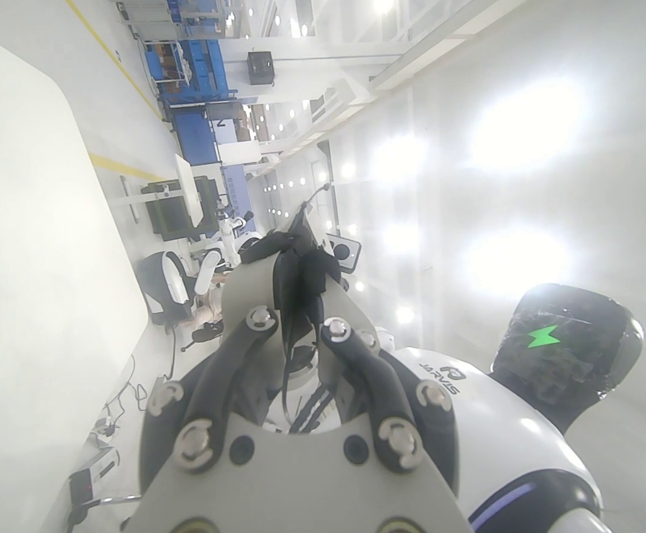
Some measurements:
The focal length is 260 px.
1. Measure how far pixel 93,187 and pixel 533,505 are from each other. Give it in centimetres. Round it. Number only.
93
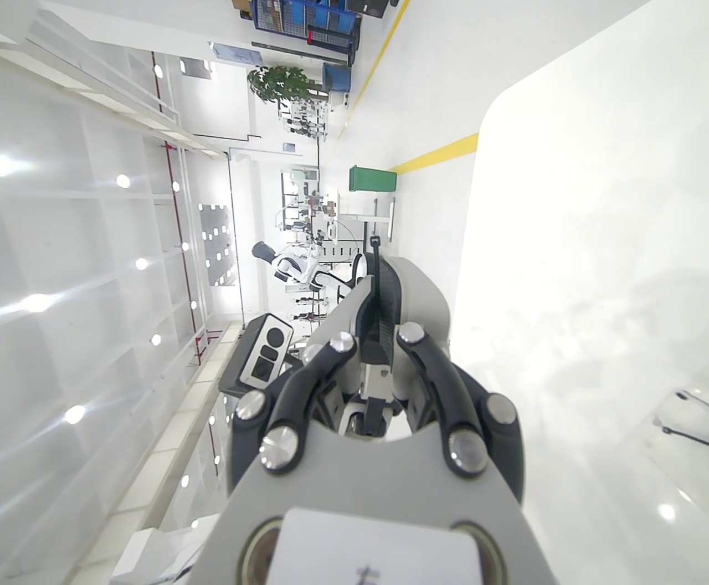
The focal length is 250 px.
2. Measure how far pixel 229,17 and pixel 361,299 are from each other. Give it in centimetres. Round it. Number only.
542
